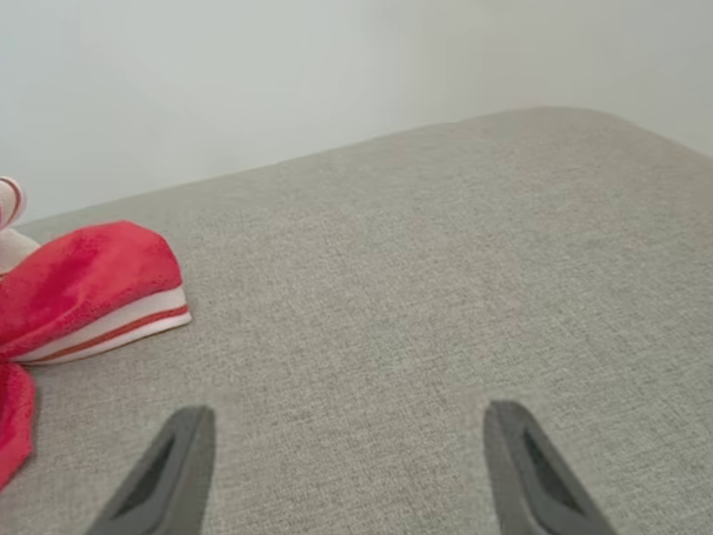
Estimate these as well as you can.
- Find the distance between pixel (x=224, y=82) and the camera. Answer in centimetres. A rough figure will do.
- Pixel (x=224, y=82) sits about 63 centimetres away.
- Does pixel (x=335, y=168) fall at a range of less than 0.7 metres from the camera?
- yep
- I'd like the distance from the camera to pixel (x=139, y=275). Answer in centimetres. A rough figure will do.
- I'd say 27 centimetres.
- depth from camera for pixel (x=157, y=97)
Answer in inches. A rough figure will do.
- Depth: 25 inches.
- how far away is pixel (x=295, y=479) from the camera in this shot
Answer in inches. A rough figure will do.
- 8 inches or so.
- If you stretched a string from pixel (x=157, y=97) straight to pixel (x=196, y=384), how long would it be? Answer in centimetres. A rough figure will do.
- About 43 centimetres.
